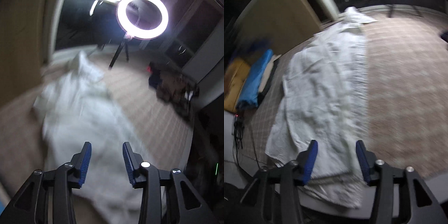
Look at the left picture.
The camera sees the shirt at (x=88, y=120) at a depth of 0.285 m.
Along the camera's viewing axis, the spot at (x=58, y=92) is 0.292 m out.
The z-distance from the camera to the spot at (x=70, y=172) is 0.065 m.
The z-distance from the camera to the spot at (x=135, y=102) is 0.400 m.
